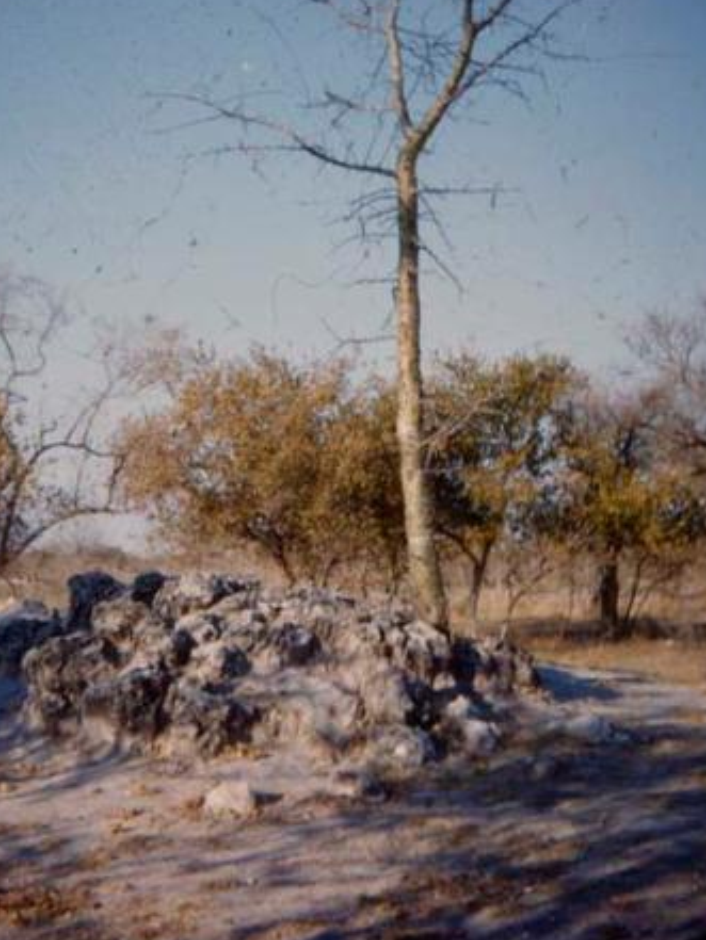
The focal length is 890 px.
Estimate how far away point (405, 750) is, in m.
4.44
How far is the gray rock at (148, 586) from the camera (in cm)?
621.9
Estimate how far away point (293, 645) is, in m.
5.21
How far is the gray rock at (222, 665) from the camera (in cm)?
510.5
